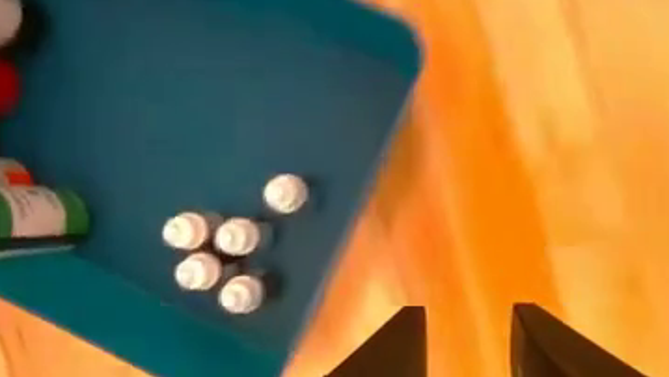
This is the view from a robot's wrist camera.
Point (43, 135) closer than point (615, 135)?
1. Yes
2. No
2
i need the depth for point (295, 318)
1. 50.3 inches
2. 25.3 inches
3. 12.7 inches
3
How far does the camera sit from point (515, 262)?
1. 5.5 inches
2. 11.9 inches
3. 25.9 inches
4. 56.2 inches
2
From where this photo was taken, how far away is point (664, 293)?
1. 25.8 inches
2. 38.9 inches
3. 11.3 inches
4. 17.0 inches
3
